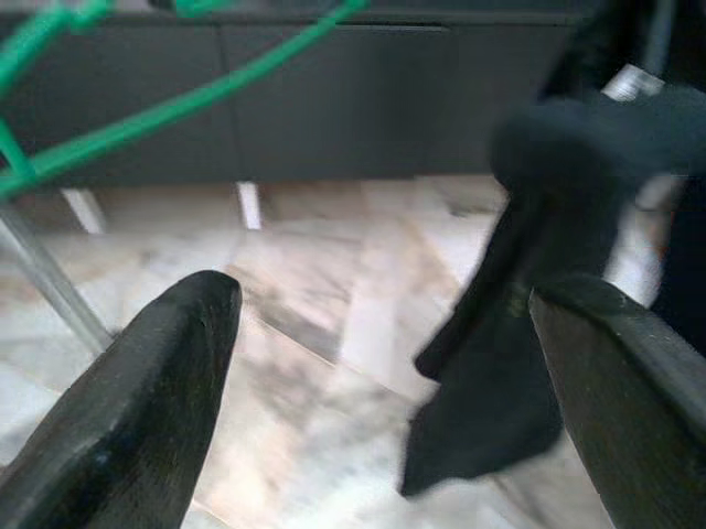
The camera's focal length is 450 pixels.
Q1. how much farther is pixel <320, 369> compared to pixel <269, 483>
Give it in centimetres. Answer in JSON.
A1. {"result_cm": 14.6}

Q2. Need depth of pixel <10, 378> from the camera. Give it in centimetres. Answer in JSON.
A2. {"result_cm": 80.4}

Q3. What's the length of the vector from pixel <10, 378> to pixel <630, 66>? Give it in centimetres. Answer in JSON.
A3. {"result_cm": 102.0}

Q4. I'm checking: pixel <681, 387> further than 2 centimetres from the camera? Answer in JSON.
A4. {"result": true}

